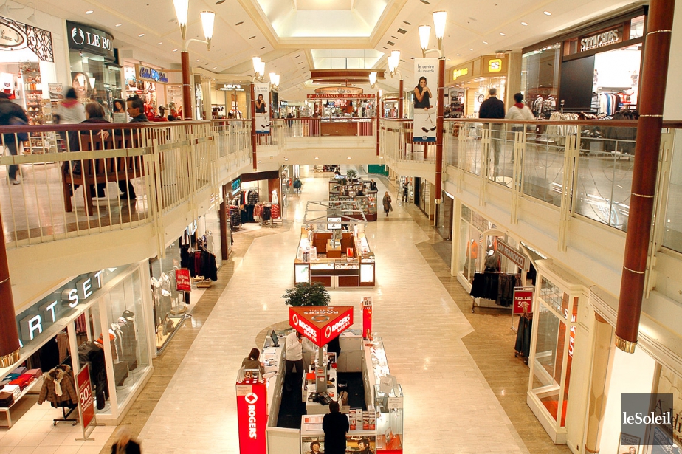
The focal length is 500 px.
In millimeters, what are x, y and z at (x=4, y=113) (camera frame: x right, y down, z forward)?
(-4267, -1443, 6398)

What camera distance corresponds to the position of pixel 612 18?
1009 centimetres

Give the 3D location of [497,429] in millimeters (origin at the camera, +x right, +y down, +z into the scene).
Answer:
(2333, 3009, 7500)

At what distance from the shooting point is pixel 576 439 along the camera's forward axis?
684cm

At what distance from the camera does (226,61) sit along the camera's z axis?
20703 millimetres

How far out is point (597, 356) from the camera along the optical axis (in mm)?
6434

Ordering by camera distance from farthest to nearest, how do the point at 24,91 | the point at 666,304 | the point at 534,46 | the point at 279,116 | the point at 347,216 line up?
the point at 279,116 > the point at 347,216 > the point at 534,46 > the point at 24,91 > the point at 666,304

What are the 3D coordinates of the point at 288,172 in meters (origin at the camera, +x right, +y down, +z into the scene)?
(-3.44, -3.62, 33.38)

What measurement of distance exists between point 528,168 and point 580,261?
6.55 ft

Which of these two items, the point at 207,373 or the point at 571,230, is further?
the point at 207,373

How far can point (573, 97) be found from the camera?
39.9 ft

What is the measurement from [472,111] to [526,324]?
12.4 metres

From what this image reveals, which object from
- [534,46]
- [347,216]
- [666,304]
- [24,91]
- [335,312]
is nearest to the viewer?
[666,304]

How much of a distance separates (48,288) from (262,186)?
63.2ft

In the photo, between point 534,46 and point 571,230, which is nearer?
point 571,230

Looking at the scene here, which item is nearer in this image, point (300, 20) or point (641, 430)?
point (641, 430)

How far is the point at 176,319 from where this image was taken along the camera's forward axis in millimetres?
11641

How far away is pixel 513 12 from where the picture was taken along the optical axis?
36.9 feet

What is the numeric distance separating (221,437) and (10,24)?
8.02 meters

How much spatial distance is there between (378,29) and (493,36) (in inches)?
238

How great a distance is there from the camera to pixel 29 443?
7.18 metres

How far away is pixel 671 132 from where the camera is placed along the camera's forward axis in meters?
3.59

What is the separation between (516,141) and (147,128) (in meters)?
4.84
